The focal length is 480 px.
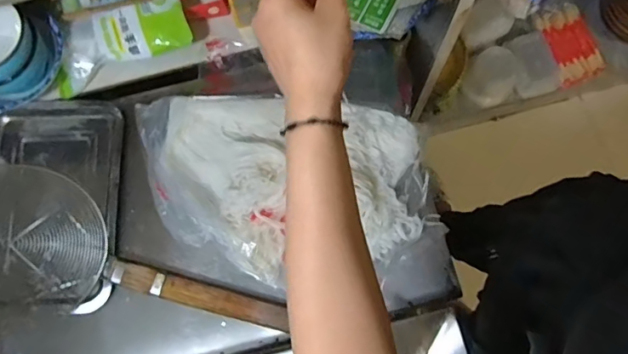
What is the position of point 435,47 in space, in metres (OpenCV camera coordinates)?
(0.227, -0.243, 0.901)

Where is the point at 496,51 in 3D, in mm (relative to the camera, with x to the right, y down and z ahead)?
(448, -308, 1181)

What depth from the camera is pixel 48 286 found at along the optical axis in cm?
64.8

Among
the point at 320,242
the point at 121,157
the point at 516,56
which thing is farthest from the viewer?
the point at 516,56

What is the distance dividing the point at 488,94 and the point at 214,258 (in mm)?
869

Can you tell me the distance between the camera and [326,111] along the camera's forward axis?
0.317 metres

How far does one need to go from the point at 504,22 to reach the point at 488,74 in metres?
0.194

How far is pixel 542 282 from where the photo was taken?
44.1cm

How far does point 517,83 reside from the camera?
1.207 metres

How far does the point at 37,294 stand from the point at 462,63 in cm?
102.9

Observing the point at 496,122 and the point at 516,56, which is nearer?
the point at 516,56

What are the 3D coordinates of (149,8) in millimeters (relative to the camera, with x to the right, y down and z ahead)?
(-233, -239, 683)

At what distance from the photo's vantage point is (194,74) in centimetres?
73.5

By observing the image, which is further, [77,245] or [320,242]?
[77,245]

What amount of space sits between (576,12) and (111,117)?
4.001ft

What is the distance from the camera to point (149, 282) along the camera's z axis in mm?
632

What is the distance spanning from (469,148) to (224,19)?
89.0 cm

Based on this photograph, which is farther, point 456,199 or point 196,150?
point 456,199

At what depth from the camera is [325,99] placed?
319 mm

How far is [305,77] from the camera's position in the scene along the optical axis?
0.323 meters

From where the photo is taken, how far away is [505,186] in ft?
4.531

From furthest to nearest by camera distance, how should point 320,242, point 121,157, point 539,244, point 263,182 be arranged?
point 121,157, point 263,182, point 539,244, point 320,242

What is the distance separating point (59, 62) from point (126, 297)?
1.144ft
